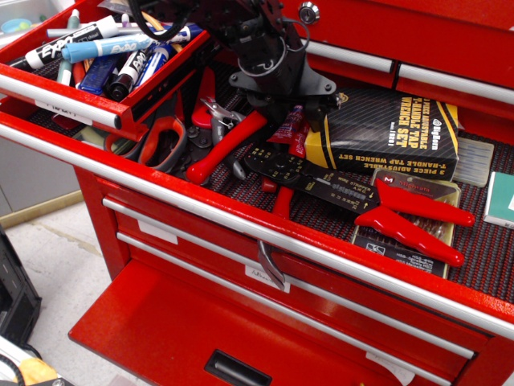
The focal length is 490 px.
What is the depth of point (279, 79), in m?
0.394
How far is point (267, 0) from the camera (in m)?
0.339
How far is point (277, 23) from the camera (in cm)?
35.7
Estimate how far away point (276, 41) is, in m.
0.379
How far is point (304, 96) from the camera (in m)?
0.415
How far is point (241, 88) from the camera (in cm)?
45.6
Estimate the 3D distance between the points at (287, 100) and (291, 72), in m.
0.039
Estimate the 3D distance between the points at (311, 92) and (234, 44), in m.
0.085
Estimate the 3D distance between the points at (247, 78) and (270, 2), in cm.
10.0
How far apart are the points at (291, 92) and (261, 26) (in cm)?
7.7
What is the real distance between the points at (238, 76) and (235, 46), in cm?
8.5
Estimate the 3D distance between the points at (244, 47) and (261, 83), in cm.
5.5
